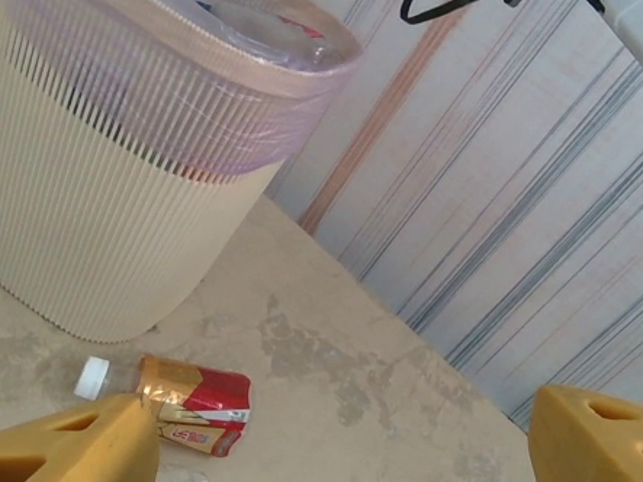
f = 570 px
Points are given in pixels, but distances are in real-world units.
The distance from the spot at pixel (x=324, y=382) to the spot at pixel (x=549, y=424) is 21.1 in.
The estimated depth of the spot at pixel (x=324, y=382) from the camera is 23.9 in.
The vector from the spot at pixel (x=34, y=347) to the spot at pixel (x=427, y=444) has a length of 15.8 in.
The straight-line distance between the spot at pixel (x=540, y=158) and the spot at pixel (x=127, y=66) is 20.7 in.
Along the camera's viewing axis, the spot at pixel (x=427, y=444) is 24.4 in out.
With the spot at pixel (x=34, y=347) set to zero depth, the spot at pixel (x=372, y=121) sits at 12.8 in.
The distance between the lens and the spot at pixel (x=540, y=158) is 27.4 in.
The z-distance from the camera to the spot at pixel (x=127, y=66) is 13.6 in.
